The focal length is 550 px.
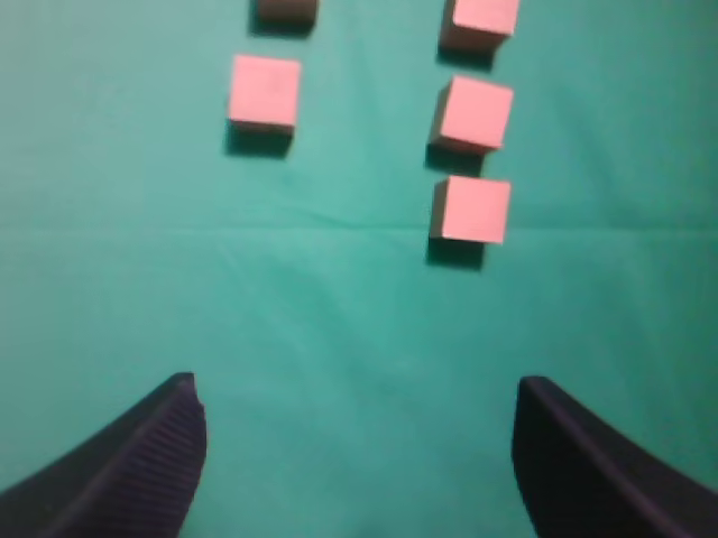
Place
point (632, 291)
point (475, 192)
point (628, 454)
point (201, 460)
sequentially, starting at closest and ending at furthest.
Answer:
point (628, 454) → point (201, 460) → point (475, 192) → point (632, 291)

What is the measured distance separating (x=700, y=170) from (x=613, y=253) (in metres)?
0.069

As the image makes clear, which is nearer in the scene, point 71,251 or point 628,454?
point 628,454

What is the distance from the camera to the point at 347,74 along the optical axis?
0.931 ft

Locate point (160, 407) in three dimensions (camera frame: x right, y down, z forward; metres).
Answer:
(-0.036, 0.028, 0.099)

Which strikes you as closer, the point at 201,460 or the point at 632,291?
the point at 201,460

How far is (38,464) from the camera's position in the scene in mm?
268

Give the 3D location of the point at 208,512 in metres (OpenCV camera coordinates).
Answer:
(-0.076, 0.131, 0.275)

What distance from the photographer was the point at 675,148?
11.98 inches

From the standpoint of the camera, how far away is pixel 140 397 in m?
0.273

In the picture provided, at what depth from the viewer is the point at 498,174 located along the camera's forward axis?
0.958 feet

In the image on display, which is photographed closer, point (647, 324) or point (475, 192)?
point (475, 192)

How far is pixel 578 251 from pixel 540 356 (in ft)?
0.197

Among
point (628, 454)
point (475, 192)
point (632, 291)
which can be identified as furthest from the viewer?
point (632, 291)

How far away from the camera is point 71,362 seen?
0.269 metres

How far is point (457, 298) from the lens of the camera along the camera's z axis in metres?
0.288

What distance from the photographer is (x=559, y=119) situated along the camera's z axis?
297 millimetres

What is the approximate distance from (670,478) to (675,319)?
25.6 centimetres

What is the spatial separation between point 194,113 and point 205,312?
9.9cm

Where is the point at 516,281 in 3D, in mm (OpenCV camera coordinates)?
(82, 18, 293)

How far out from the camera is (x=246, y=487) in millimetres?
277

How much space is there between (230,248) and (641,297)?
220 millimetres

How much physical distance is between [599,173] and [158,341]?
9.68 inches
